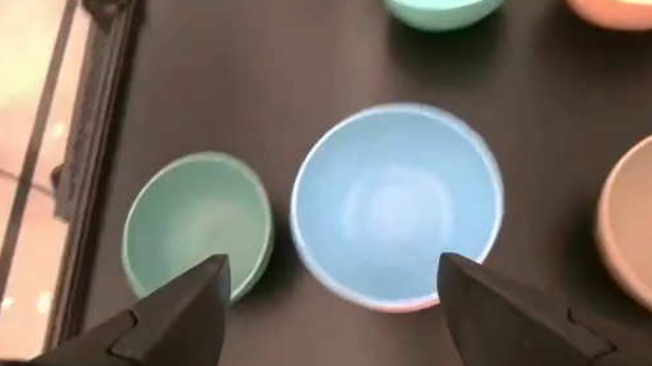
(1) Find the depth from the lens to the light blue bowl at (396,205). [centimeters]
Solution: Looks like 37.4 centimeters.
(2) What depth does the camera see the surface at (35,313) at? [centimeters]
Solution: About 139.9 centimeters.
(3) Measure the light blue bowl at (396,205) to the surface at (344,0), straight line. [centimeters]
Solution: They're about 27.6 centimeters apart.
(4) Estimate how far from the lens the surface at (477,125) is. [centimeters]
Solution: That's 42.3 centimeters.
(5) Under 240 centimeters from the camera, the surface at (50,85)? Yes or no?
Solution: yes
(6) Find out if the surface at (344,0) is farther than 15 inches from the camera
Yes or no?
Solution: yes
